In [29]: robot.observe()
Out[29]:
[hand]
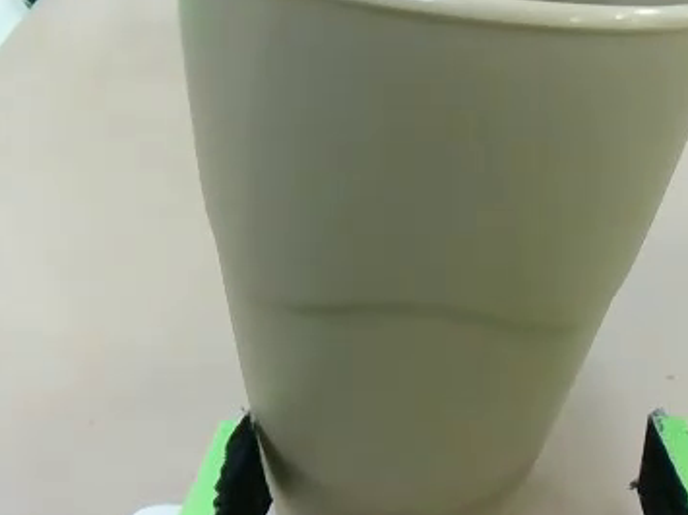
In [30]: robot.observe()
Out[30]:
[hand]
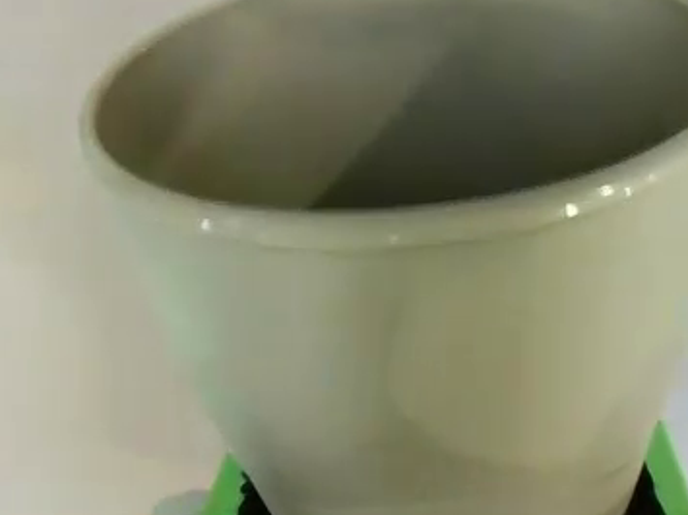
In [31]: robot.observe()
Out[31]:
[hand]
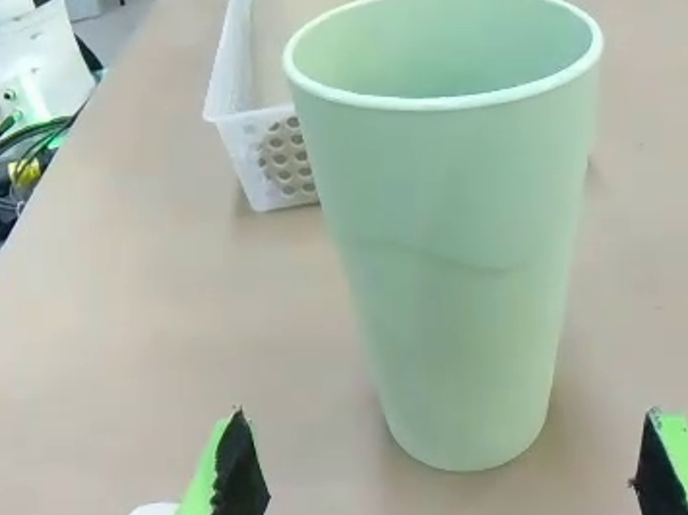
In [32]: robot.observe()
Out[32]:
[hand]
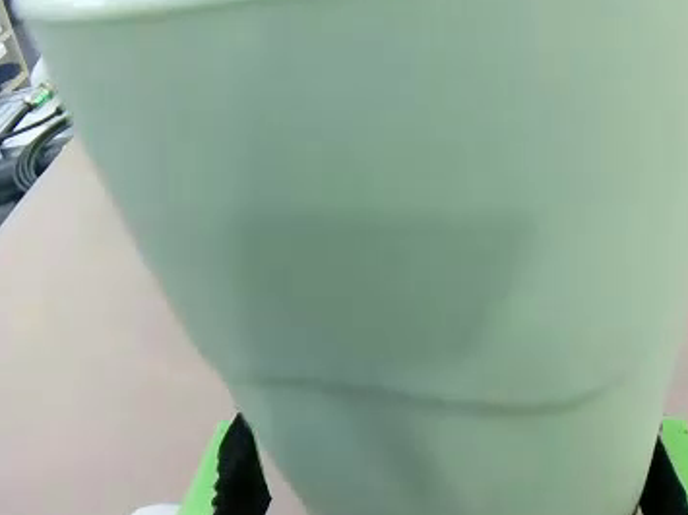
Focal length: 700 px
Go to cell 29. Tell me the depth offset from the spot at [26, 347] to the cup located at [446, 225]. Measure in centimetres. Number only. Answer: -18.4
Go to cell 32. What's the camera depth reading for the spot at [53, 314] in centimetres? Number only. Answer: 29.6
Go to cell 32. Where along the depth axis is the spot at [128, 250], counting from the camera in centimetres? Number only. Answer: 32.3
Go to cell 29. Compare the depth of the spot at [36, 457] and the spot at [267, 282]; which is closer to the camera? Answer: spot at [267, 282]
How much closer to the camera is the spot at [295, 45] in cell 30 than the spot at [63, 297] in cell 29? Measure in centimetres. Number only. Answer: 16.8
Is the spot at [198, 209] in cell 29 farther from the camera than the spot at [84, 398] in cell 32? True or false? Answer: True.
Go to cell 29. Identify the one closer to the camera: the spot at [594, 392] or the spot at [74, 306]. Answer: spot at [594, 392]
